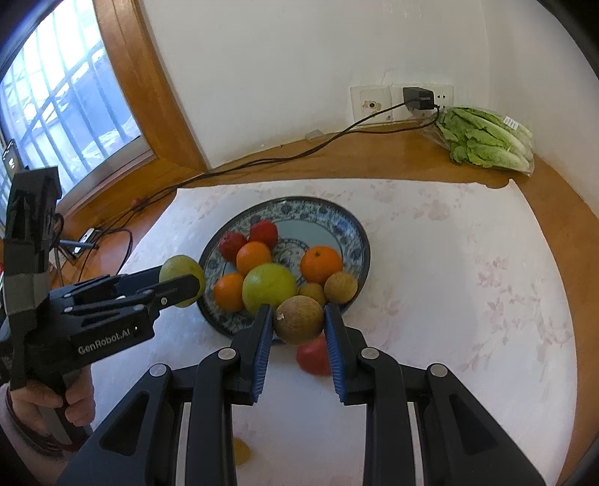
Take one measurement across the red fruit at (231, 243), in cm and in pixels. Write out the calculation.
Actual size ≈ 2.9 cm
Opposite edges: (224, 257), (238, 232)
Apparent size = √((238 − 224)² + (257 − 232)²) = 29 px
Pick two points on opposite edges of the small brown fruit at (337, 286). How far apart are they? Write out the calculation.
Actual size ≈ 2.4 cm
Opposite edges: (326, 281), (354, 295)
Apparent size = √((354 − 326)² + (295 − 281)²) = 31 px
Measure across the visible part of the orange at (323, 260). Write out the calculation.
Actual size ≈ 3.4 cm
Opposite edges: (303, 276), (336, 251)
Apparent size = √((336 − 303)² + (276 − 251)²) = 41 px
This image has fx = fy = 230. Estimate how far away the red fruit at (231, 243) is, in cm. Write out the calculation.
Depth = focal length × actual size ÷ apparent size = 230 × 2.9 ÷ 29 = 23.0 cm
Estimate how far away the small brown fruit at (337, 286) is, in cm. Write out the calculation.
Depth = focal length × actual size ÷ apparent size = 230 × 2.4 ÷ 31 = 17.8 cm
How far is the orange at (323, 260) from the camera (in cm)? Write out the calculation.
Depth = focal length × actual size ÷ apparent size = 230 × 3.4 ÷ 41 = 19.1 cm
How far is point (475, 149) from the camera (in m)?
0.273
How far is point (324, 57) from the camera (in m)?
0.324
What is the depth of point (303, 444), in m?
0.122
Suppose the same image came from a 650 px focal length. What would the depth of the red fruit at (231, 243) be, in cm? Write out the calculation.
Depth = focal length × actual size ÷ apparent size = 650 × 2.9 ÷ 29 = 65.0 cm
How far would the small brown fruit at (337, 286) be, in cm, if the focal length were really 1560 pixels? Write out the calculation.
Depth = focal length × actual size ÷ apparent size = 1560 × 2.4 ÷ 31 = 120.8 cm
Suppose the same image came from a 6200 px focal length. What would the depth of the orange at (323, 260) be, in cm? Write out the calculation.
Depth = focal length × actual size ÷ apparent size = 6200 × 3.4 ÷ 41 = 514.1 cm
